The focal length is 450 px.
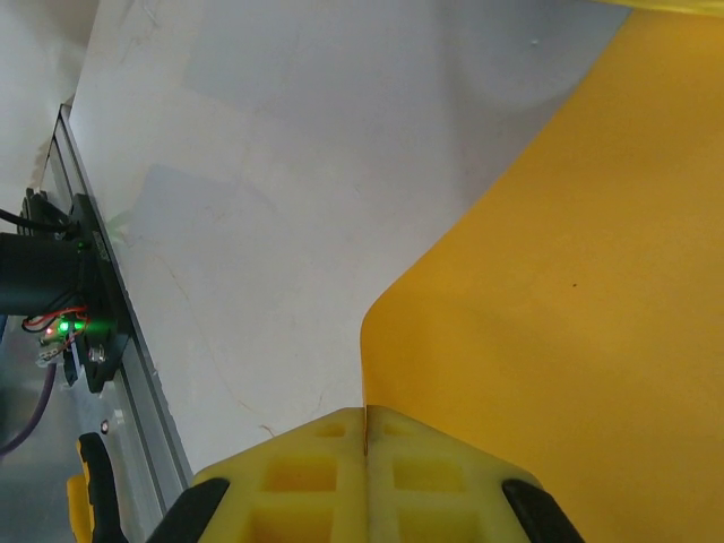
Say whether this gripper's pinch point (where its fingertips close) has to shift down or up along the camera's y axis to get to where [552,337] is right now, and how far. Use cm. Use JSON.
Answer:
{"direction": "up", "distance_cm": 1.8}

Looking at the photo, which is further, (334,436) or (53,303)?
(53,303)

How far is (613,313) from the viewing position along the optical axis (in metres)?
0.10

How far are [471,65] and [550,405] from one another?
9.6 centimetres

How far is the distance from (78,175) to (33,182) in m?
0.20

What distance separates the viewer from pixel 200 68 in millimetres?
268

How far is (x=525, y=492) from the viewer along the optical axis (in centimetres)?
6.0

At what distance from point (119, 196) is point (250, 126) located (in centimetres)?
19.5

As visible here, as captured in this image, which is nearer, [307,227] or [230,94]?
[307,227]

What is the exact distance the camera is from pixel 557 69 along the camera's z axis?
0.11 metres

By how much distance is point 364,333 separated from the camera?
14.8 centimetres

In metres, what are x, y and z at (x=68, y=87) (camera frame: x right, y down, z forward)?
(-0.362, -0.229, 0.547)

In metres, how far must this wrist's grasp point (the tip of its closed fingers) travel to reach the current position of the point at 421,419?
0.04

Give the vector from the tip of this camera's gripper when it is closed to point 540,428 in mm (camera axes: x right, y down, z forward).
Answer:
(41, 3, 10)

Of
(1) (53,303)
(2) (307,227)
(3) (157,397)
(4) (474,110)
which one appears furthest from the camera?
(1) (53,303)

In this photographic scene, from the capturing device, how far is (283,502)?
58 mm

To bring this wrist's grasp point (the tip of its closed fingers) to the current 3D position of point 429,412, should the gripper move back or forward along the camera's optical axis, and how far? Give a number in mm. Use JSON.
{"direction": "forward", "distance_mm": 32}

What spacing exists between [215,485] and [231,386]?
0.491ft

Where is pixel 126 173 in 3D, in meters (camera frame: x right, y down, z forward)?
(-0.184, -0.077, 0.348)

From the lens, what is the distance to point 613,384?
0.310 feet

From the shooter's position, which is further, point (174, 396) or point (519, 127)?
point (174, 396)

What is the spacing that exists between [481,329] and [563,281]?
0.02m

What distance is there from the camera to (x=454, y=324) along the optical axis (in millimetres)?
123

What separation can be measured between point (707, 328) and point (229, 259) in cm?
18.7

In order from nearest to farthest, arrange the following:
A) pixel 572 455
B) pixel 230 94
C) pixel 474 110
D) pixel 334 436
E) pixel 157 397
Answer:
pixel 334 436
pixel 572 455
pixel 474 110
pixel 230 94
pixel 157 397

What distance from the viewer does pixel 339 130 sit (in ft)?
0.55

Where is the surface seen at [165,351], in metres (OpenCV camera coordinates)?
(-0.114, 0.047, 0.259)
